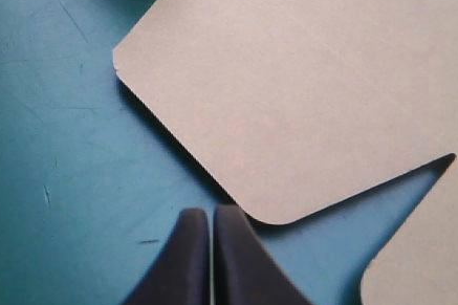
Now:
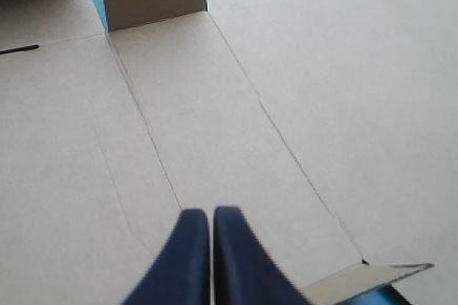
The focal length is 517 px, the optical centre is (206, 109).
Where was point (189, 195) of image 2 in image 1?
[243, 47]
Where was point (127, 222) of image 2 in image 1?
[163, 76]
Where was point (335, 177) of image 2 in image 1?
[438, 33]
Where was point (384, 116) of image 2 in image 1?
out of view
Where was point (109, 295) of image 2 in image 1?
[140, 161]
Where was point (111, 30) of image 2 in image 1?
out of view
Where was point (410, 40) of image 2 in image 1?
out of view
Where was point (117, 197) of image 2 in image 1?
[151, 46]
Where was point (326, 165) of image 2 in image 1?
[425, 17]
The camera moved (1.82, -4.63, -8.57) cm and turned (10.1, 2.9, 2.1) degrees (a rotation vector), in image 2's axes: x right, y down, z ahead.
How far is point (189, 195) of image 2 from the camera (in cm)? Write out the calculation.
Same point in image 1: (243, 47)
Lens distortion: small
Without the rotation = (243, 47) rotated by (-10.1, -2.9, -2.1) degrees = (216, 138)
Shift in y = 138 − 195 = -57 px
Pixels from centre = 138 − 109 = 29 px
Depth = (focal length × move down − pixels from centre × move ahead) ÷ shift = (517 × (-4.63) − 29 × (-8.57)) ÷ (-57) = (-2393.71 − (-248.53)) ÷ (-57) = -2145.18 ÷ (-57) = 37.6 cm
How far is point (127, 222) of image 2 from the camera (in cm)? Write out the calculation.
Same point in image 1: (163, 76)
Lens distortion: small
Without the rotation = (163, 76) rotated by (-10.1, -2.9, -2.1) degrees = (137, 170)
Shift in y = 170 − 222 = -52 px
Pixels from centre = 170 − 109 = 61 px
Depth = (focal length × move down − pixels from centre × move ahead) ÷ shift = (517 × (-4.63) − 61 × (-8.57)) ÷ (-52) = (-2393.71 − (-522.77)) ÷ (-52) = -1870.94 ÷ (-52) = 36.0 cm
